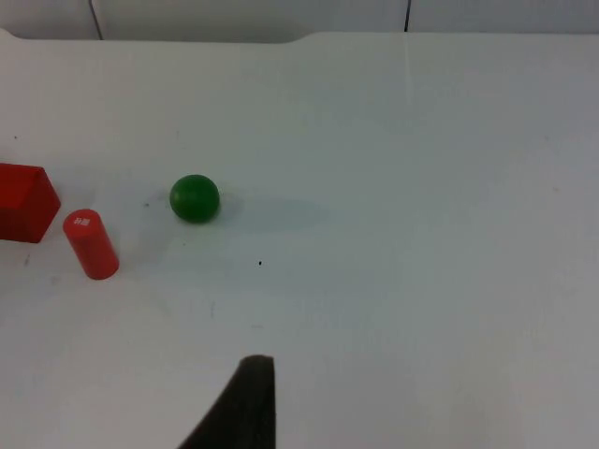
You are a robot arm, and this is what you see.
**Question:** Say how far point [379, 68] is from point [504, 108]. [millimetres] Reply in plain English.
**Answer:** Best guess: 150mm.

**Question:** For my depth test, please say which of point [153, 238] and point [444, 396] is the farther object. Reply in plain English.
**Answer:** The farther one is point [153, 238].

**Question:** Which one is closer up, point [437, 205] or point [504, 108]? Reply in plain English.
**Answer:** Point [437, 205].

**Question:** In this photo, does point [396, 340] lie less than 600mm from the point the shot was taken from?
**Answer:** Yes

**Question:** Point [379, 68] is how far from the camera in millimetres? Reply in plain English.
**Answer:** Looks like 676mm.

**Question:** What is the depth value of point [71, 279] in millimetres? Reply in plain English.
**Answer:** Somewhere near 486mm.

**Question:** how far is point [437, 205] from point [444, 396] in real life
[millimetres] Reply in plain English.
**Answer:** 191mm

